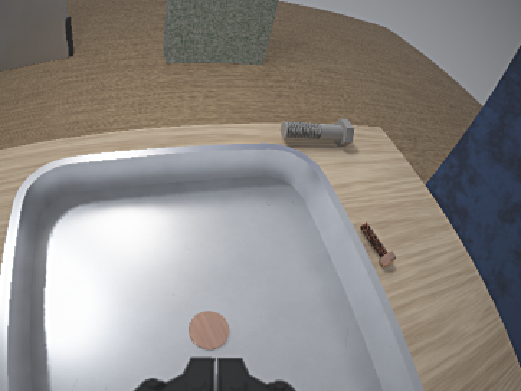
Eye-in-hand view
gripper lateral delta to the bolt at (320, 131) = 9.9 cm to the right
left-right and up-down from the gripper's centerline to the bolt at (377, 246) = 12.3 cm to the right / 2.4 cm up
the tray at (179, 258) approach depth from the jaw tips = 8.2 cm
